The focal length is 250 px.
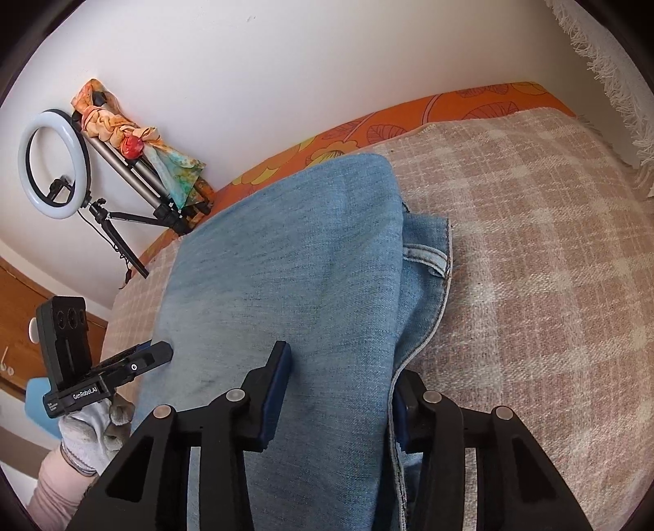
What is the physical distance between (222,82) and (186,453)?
0.349 metres

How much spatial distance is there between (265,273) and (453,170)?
0.147 meters

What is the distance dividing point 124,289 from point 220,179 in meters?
0.509

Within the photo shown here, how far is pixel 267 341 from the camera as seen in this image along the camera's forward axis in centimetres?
12.9

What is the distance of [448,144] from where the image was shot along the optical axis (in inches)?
6.47

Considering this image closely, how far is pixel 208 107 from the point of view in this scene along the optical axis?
24.7 cm

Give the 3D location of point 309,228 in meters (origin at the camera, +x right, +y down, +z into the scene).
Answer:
(-0.011, -0.029, 0.140)

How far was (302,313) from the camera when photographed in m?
0.124

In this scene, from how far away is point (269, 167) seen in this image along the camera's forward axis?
0.317 meters

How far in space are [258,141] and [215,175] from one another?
105 millimetres

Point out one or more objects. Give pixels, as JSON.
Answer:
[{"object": "ring light", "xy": [53, 163]}]

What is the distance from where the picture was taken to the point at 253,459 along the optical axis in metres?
0.094

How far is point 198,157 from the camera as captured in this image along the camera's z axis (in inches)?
12.70

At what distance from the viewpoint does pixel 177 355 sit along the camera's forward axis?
172 millimetres

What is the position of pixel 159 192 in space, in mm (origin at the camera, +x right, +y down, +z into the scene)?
(-254, -132, 300)

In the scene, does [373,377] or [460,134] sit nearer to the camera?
[373,377]

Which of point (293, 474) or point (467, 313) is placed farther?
point (467, 313)

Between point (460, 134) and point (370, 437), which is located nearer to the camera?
point (370, 437)
